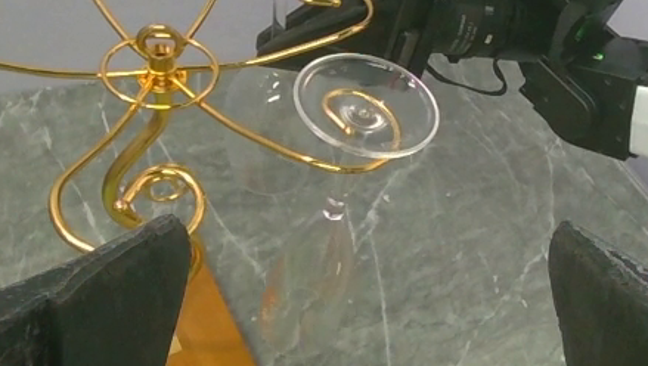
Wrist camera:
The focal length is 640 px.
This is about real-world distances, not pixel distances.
- line length pixel 365,359 to pixel 489,309: 0.145 metres.
- less depth (pixel 365,359 vs pixel 298,185): Pixel 365,359.
- depth at pixel 374,182: 0.726 metres.
